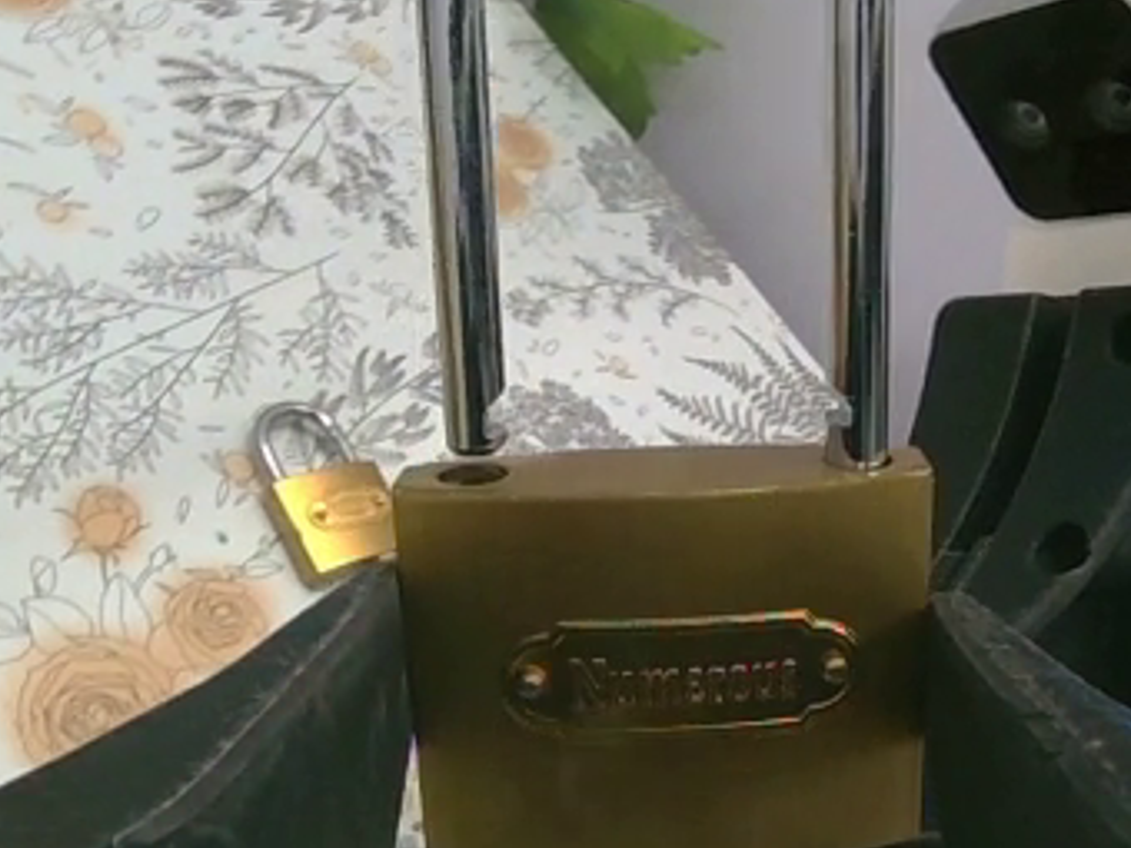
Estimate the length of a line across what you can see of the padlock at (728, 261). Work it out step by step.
Actual span ≈ 4.6 cm
Opposite edges: (437, 261), (886, 261)
Span in the image = 886 - 437 = 449 px
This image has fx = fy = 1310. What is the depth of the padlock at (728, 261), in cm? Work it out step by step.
Depth = focal length · actual span / span in the image = 1310 · 4.6 / 449 = 13.4 cm
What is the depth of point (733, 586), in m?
0.135
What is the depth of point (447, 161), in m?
0.135
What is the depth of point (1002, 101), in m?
0.217
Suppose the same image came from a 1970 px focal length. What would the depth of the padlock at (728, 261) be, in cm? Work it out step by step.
Depth = focal length · actual span / span in the image = 1970 · 4.6 / 449 = 20.2 cm
